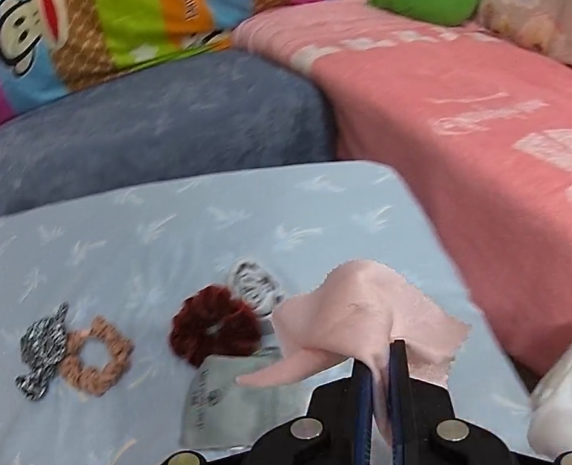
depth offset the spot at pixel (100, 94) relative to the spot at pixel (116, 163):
19.9 centimetres
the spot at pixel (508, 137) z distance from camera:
49.3 centimetres
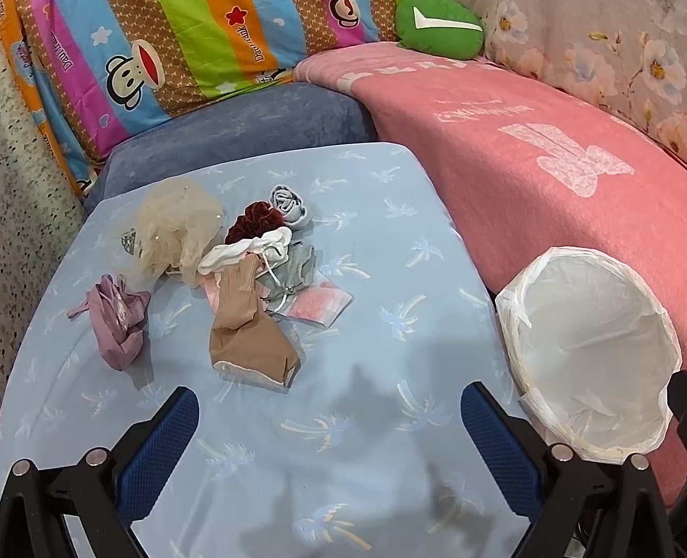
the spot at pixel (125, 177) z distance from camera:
60.5 centimetres
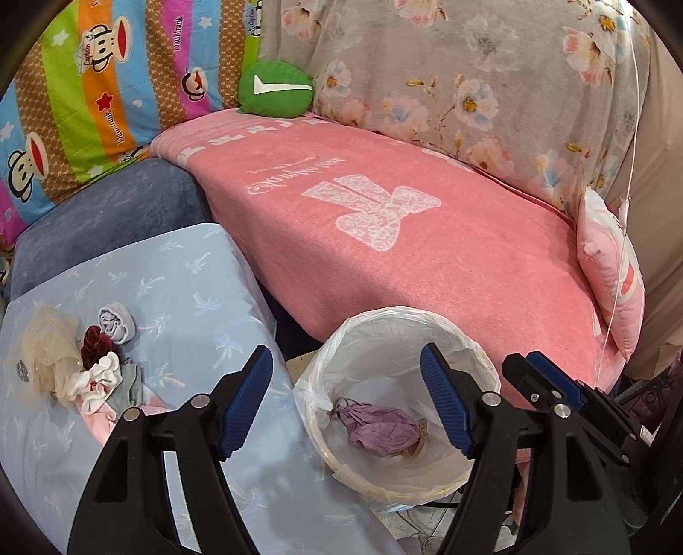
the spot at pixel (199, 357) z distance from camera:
27.7 centimetres
